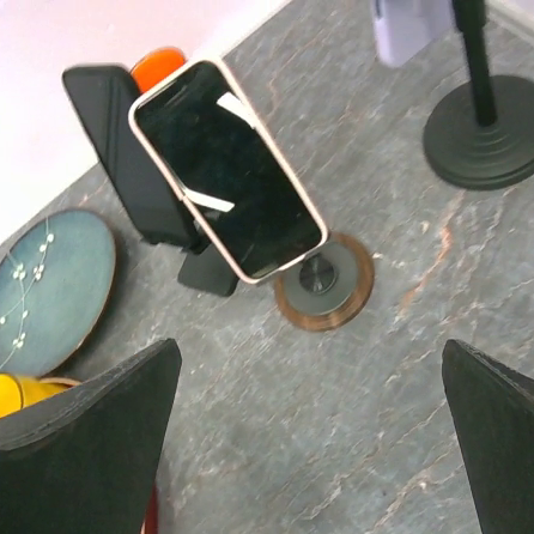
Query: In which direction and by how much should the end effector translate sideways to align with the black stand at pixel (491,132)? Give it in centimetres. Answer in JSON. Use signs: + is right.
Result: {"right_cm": 15.0}
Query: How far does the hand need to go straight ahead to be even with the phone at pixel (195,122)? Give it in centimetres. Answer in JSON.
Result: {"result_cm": 20.2}
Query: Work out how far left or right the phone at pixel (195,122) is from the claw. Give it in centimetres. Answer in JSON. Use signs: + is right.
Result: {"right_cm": -7.5}
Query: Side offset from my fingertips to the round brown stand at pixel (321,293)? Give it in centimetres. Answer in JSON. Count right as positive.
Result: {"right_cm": 0.9}
